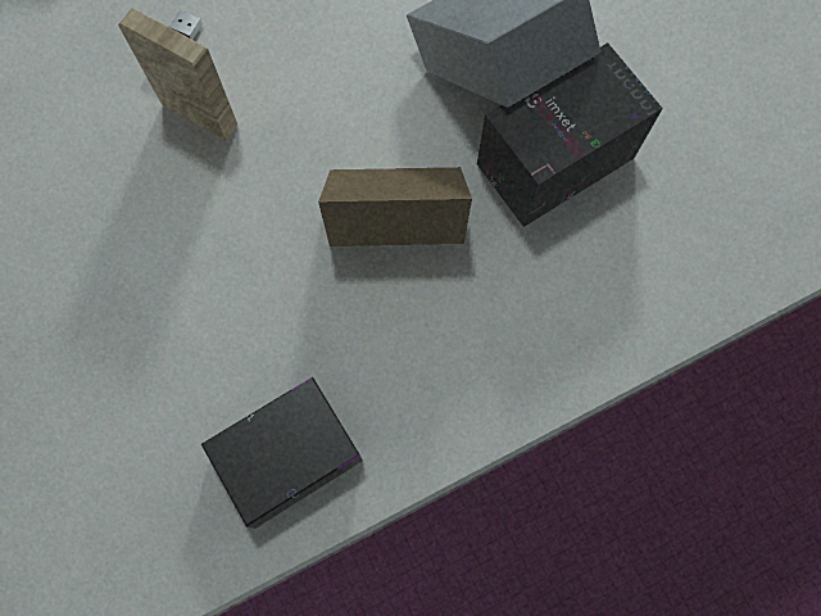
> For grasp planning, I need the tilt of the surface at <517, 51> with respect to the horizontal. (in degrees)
50
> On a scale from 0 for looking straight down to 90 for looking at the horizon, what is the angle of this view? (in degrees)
17
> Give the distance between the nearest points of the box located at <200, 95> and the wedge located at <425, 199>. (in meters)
0.05
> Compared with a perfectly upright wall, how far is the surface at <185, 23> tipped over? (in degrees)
89
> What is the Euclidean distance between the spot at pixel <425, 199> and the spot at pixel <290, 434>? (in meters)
0.11
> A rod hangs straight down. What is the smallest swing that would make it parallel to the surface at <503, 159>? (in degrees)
0
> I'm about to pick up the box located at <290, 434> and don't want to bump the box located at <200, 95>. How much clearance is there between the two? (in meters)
0.13
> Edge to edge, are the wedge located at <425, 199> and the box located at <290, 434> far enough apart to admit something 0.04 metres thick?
Yes
